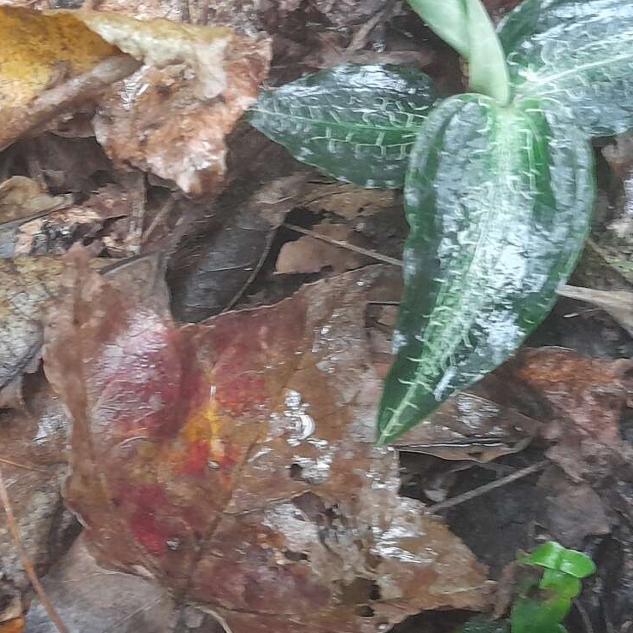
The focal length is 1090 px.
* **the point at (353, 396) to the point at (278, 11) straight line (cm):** 7.3
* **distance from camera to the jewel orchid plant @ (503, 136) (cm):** 16.9
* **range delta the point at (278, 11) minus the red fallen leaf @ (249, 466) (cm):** 2.8
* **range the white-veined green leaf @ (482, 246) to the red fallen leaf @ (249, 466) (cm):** 5.0
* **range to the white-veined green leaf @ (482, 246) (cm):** 16.3
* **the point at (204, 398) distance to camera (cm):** 17.4
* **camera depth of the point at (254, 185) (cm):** 19.2
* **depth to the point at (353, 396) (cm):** 17.2
